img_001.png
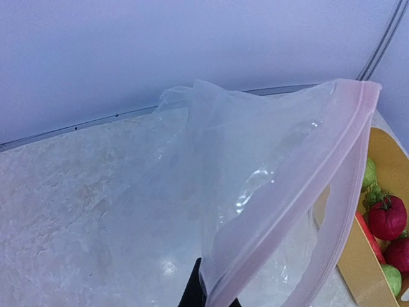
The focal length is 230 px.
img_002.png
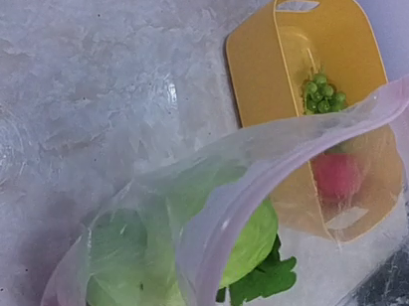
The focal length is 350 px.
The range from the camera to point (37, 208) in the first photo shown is 34.0 cm.
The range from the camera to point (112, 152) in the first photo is 42.1 cm.
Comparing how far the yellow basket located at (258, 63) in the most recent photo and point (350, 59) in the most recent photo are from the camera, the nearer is the yellow basket located at (258, 63) in the most recent photo.
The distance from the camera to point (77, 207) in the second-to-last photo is 35.1 cm.
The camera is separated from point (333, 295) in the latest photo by 51.4 cm.
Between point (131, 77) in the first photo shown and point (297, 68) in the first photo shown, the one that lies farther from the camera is point (297, 68) in the first photo shown.
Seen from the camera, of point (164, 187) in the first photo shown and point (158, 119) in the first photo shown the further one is point (158, 119) in the first photo shown.
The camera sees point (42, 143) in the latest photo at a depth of 33.0 cm.
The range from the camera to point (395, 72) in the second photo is 69.9 cm.
